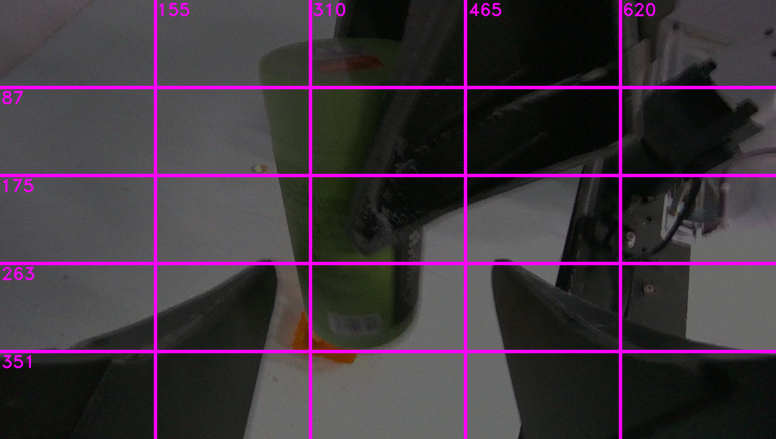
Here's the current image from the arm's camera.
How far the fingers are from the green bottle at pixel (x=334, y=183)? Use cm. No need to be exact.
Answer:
5
